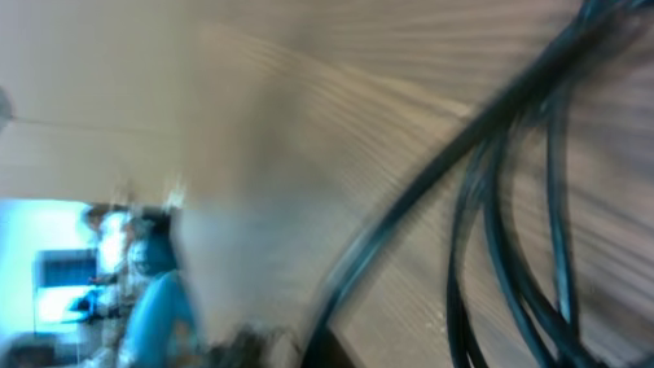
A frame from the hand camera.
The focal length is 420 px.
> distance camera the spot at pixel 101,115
0.732 meters
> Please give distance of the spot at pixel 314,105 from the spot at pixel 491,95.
0.157 meters
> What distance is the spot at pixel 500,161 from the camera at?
0.165 meters
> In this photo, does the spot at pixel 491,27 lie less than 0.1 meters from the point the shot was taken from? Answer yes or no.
no
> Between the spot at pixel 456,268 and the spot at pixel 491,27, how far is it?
0.099 meters
